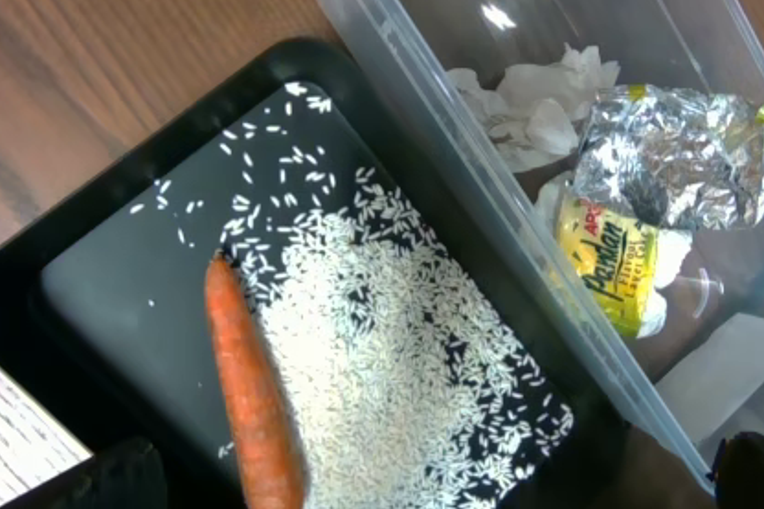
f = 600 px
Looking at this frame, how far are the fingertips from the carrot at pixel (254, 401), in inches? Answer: 7.8 in
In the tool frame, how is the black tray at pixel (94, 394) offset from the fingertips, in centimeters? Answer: 15.6 cm left, 10.3 cm down, 14.4 cm forward
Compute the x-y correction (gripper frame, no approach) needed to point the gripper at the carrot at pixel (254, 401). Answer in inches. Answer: 3.3 in left, 4.2 in down
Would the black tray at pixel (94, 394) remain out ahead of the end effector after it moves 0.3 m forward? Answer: no
